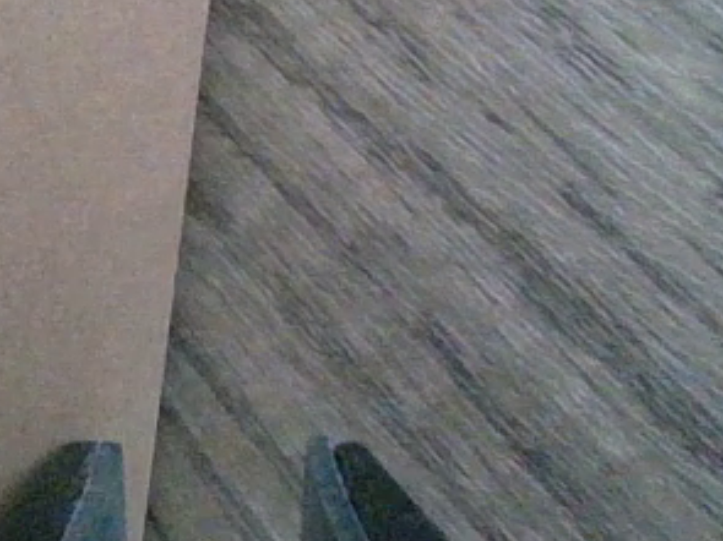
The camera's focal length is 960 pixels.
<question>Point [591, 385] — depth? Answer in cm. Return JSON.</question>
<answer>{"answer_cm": 10}</answer>
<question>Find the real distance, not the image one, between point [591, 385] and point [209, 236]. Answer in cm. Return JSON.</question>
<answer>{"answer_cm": 5}</answer>
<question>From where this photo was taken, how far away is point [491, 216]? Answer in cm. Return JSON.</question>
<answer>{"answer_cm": 10}</answer>
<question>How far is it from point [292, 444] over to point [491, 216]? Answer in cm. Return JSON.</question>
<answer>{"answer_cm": 4}</answer>
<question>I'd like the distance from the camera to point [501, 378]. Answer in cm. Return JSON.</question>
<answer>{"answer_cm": 10}</answer>
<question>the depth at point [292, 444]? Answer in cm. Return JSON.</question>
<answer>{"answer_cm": 11}</answer>
